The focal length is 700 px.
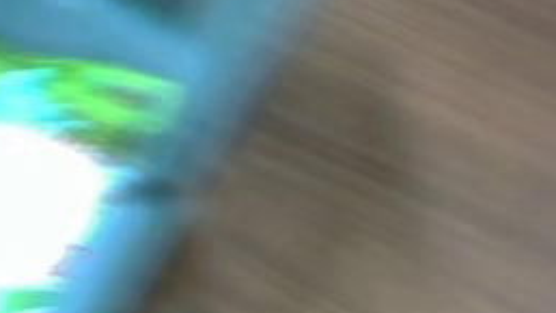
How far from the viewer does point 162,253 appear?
0.46 m

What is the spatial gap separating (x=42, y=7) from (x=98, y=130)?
9.2 cm

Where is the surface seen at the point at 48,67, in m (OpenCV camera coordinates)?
(-0.149, -0.058, 0.444)

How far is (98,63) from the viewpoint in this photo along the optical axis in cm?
45.0

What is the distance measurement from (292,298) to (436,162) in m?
0.13

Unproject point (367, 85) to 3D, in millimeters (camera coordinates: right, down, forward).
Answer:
(58, -47, 503)

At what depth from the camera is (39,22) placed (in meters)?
0.45

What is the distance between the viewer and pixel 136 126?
0.44m

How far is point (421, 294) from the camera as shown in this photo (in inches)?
18.61

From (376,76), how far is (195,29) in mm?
134

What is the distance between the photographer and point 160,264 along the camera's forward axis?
1.501ft

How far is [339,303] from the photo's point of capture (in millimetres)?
465

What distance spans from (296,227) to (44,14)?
218 millimetres

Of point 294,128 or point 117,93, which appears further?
point 294,128

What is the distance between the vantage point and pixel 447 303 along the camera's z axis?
1.553 ft

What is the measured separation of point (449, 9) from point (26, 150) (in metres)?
0.30

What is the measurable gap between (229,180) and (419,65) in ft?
0.50

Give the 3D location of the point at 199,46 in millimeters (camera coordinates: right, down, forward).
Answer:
(-52, -69, 455)

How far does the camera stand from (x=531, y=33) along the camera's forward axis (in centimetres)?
52.3

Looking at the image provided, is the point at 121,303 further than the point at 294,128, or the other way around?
the point at 294,128
